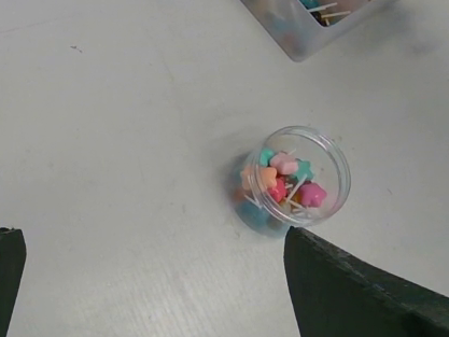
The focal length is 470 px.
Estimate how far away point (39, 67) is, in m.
0.432
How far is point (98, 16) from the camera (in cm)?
46.3
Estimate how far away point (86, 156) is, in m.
0.411
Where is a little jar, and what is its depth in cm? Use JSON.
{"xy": [291, 177], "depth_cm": 40.4}
